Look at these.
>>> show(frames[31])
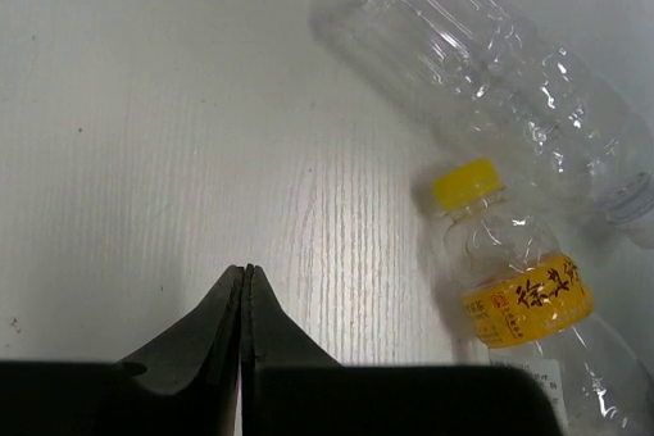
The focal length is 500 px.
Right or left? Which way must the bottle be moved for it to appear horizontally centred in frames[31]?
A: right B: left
B

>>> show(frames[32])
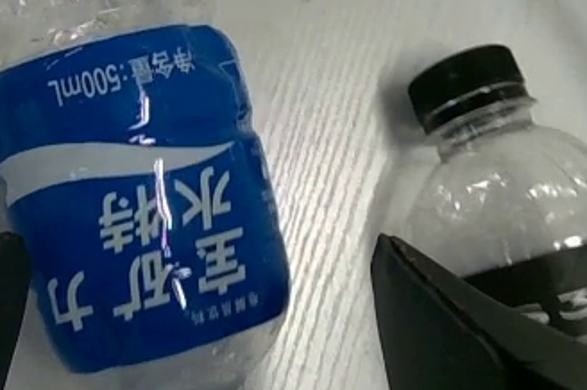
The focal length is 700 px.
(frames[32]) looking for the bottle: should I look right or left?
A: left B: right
A

